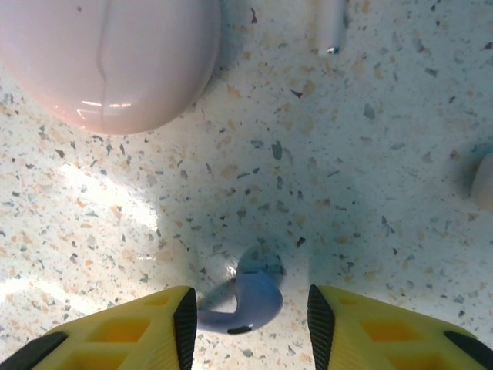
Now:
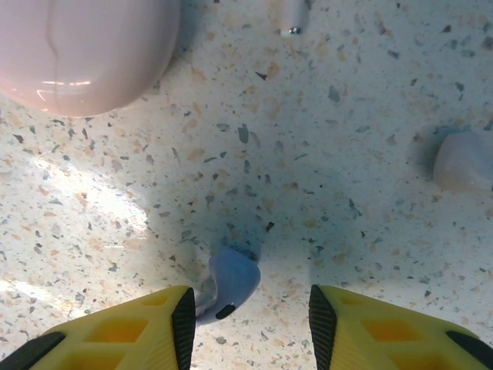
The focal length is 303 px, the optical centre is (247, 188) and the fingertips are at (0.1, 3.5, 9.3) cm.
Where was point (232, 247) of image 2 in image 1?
[262, 262]
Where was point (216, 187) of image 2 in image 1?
[248, 202]
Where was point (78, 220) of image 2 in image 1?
[112, 231]
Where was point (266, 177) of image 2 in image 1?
[298, 193]
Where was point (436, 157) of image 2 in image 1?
[474, 175]
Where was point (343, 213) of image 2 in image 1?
[375, 230]
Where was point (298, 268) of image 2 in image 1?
[328, 284]
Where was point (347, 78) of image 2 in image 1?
[382, 95]
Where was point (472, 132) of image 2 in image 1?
out of view
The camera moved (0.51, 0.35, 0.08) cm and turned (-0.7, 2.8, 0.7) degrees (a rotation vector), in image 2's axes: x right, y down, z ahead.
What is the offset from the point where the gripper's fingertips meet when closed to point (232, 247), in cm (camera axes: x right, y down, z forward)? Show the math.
Match in image 1: (262, 262)
Lens distortion: small
With the camera's turn undone = (262, 262) rotated by (0.7, -2.8, -0.7) degrees = (248, 258)
Parallax in x = 248 - 232 = 16 px
Pixels from centre = 248 - 247 = 1 px
Depth = (focal length × move right - pixels from centre × move ahead) / parallax = (303 × 0.51 - 1 × 0.08) / 16 = (154.53 - 0.08) / 16 = 154.45 / 16 = 9.7 cm
Right of the camera = (x - centre x) × depth / focal length = (232 - 247) × 9.7 / 303 = -0.5 cm
Down from the camera = (y - centre y) × depth / focal length = (247 - 188) × 9.7 / 303 = 1.9 cm
Offset = (right, down, depth) - fingertips = (-0.5, 1.9, 9.7) - (0.1, 3.5, 9.3) = (-0.6, -1.6, 0.4) cm
If I closed now, would that point be between the fingertips? maybe
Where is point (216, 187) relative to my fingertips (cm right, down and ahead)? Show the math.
Match in image 1: (248, 202)
Lens distortion: small
With the camera's turn undone = (248, 202) rotated by (0.7, -2.8, -0.7) degrees = (233, 198)
Parallax in x = 233 - 216 = 17 px
Pixels from centre = 233 - 247 = -14 px
Depth = (focal length × move right - pixels from centre × move ahead) / parallax = (303 × 0.51 - (-14) × 0.08) / 17 = (154.53 - (-1.12)) / 17 = 155.65 / 17 = 9.2 cm
Right of the camera = (x - centre x) × depth / focal length = (216 - 247) × 9.2 / 303 = -0.9 cm
Down from the camera = (y - centre y) × depth / focal length = (187 - 188) × 9.2 / 303 = 0.0 cm
Offset = (right, down, depth) - fingertips = (-0.9, 0.0, 9.2) - (0.1, 3.5, 9.3) = (-1.0, -3.5, -0.1) cm
If I closed now, would that point be between the fingertips? no
